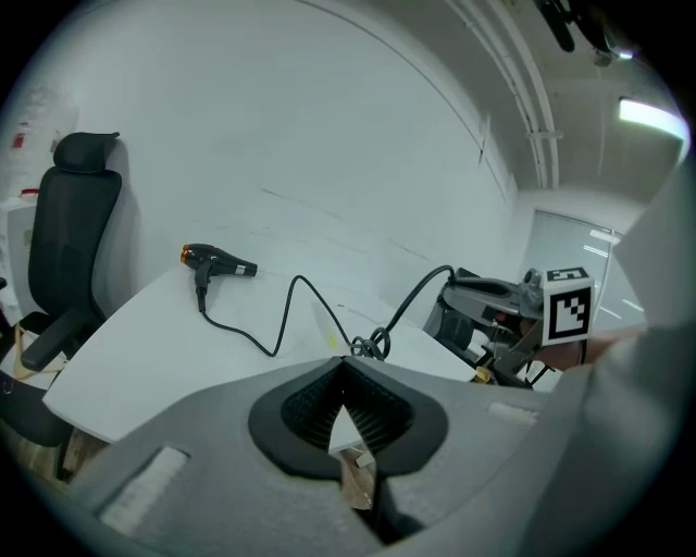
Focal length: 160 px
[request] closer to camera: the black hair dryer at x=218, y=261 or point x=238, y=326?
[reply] point x=238, y=326
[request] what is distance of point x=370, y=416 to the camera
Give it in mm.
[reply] 75 millimeters
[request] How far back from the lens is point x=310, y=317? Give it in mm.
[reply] 442 millimeters
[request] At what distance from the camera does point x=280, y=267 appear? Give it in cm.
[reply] 64.4 centimeters
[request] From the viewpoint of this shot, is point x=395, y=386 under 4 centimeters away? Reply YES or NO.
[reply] NO
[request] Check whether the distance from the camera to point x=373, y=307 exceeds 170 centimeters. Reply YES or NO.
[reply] NO
